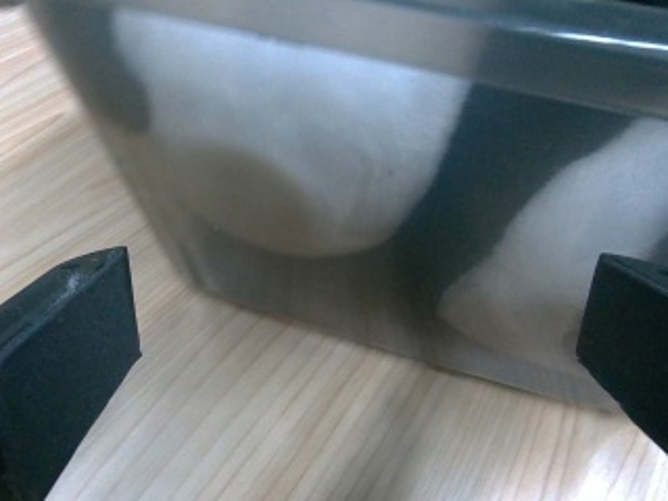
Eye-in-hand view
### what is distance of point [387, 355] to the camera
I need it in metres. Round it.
0.17 metres from the camera.

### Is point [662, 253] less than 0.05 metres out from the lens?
no

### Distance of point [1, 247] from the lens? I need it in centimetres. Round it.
Its depth is about 18 centimetres.

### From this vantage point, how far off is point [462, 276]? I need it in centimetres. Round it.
Point [462, 276] sits about 11 centimetres away.

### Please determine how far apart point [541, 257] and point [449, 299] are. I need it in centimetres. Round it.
Roughly 3 centimetres in a straight line.

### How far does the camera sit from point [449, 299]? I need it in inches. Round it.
About 5 inches from the camera.

